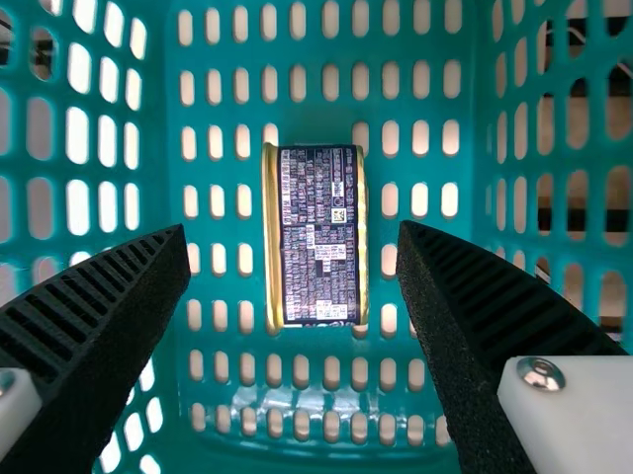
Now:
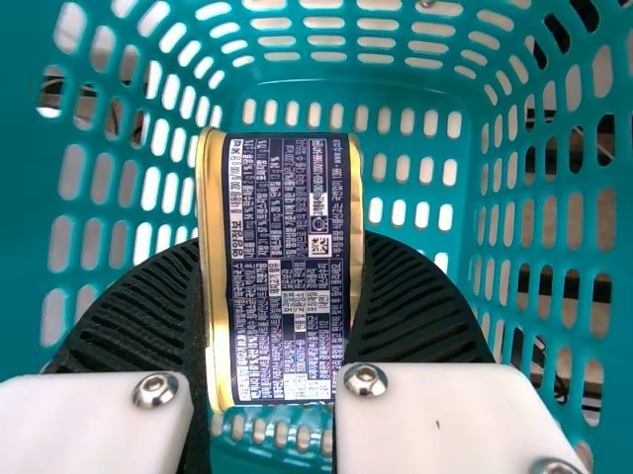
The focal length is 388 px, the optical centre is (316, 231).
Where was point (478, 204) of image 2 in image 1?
[490, 117]
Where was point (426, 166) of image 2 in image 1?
[422, 80]
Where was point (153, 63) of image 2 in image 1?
out of view
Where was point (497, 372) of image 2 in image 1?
on the gripper
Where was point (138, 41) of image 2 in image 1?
out of view
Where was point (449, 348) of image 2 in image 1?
on the gripper
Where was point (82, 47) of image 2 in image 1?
out of view
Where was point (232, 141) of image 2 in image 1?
moved
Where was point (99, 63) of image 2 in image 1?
out of view
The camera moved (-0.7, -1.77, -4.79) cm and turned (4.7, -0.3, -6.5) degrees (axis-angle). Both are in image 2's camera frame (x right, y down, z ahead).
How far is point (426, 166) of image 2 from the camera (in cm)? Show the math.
Same point in image 1: (422, 80)
Lens distortion: small
Without the rotation = (422, 80) rotated by (-4.7, 0.3, 6.5) degrees = (436, 128)
Disparity in y = 128 - 166 = -38 px
Pixels from centre = 128 - 231 = -103 px
Depth = (focal length * move down - pixels from centre * move ahead) / disparity = (388 * (-1.77) - (-103) * (-4.79)) / (-38) = (-686.76 - 493.37) / (-38) = -1180.13 / (-38) = 31.1 cm
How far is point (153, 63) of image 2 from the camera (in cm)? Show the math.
Same point in image 1: out of view, so can't triangulate
Estimated depth ~ 22.5 cm
